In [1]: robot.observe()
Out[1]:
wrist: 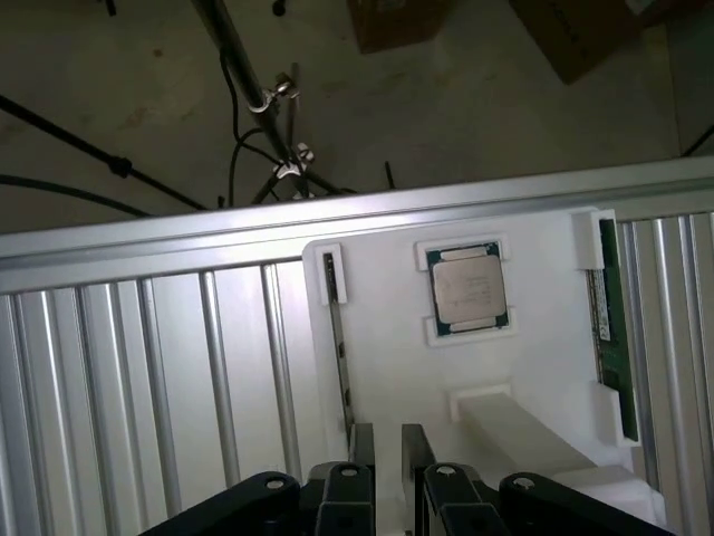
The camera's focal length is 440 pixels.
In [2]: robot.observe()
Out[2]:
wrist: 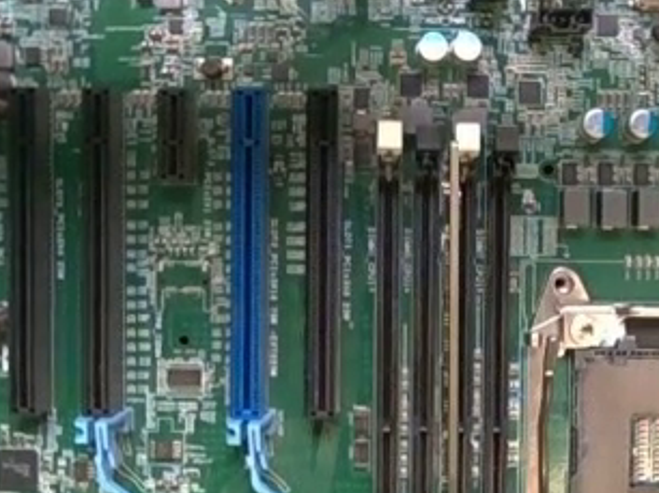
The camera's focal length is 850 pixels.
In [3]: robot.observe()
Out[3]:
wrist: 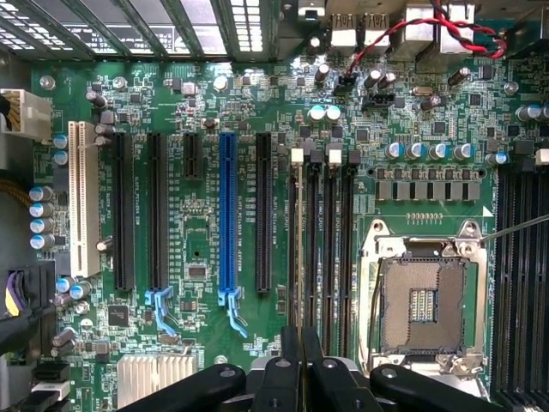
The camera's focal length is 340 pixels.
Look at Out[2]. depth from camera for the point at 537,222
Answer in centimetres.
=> 23.8
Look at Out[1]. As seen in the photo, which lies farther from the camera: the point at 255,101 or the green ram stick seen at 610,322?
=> point at 255,101
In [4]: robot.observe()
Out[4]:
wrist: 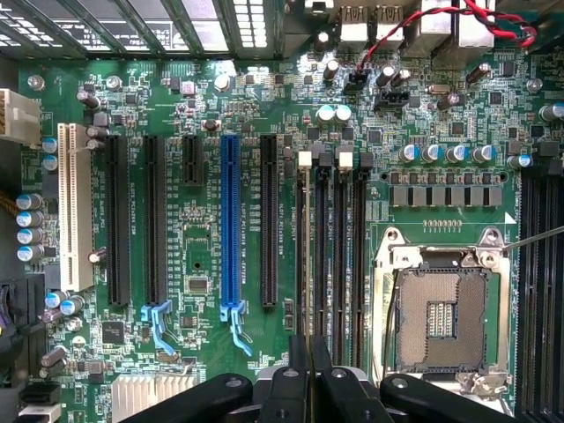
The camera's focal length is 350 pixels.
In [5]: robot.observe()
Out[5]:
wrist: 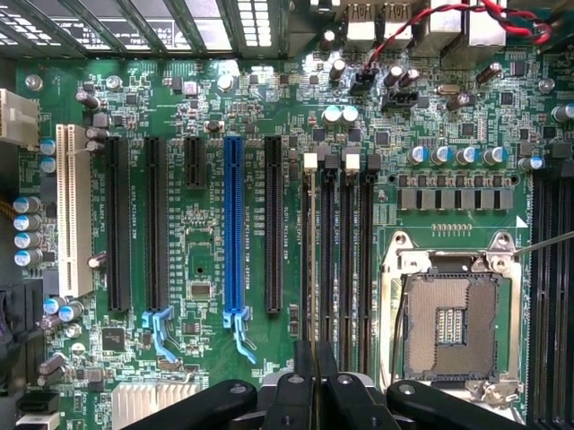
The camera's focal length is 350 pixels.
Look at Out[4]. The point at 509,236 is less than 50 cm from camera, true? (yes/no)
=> Yes
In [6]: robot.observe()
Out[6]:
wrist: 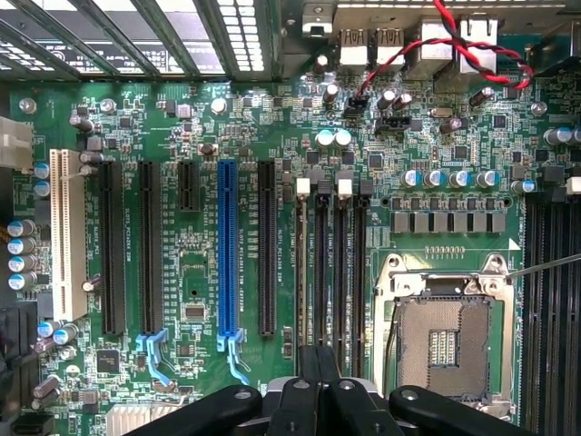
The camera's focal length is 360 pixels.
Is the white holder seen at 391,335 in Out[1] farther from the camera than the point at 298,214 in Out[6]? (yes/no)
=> Yes
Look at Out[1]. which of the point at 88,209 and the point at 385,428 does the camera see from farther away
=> point at 88,209
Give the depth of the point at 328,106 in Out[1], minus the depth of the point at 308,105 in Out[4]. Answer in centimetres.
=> 93.5
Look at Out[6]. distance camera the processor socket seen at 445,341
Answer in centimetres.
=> 19.5
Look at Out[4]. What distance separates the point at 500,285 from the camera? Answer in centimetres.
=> 19.3
